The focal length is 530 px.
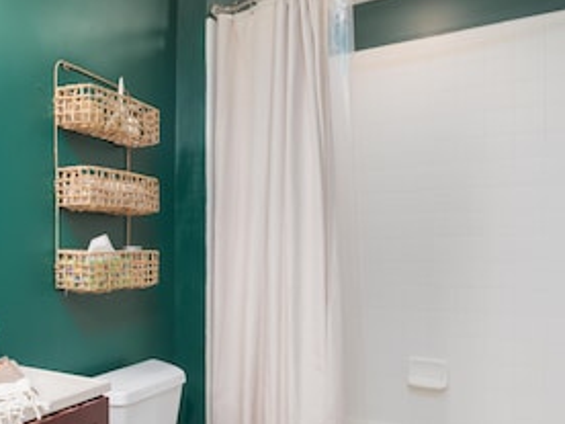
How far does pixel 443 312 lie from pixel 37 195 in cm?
192

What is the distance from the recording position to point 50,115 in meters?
1.61

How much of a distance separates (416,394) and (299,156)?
1347 mm

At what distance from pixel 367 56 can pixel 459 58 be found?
1.38ft

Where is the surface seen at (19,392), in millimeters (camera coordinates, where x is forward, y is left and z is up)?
(1004, 549, -377)

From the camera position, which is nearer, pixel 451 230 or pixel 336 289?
pixel 336 289

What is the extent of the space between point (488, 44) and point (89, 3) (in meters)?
1.79

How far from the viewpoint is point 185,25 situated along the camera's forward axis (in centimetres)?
230

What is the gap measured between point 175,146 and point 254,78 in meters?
0.43

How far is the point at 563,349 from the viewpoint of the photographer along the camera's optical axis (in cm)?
249

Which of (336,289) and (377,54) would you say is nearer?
(336,289)

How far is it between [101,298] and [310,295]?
30.3 inches

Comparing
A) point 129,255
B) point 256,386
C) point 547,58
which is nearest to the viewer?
point 129,255

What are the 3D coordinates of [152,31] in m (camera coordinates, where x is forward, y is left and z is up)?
(2.17, 0.54, 0.73)

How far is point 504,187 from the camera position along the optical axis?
2.63 meters

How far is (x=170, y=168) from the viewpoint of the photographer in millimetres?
2238

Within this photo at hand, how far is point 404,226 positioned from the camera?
9.07 feet

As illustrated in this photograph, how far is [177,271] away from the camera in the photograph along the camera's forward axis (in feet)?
7.33

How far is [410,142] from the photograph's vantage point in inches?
110

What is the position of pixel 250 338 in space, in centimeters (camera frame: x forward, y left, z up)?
(208, 14, -50)

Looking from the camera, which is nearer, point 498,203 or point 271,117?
point 271,117

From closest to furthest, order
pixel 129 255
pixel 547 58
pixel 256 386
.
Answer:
pixel 129 255, pixel 256 386, pixel 547 58

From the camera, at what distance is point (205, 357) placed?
7.11 ft
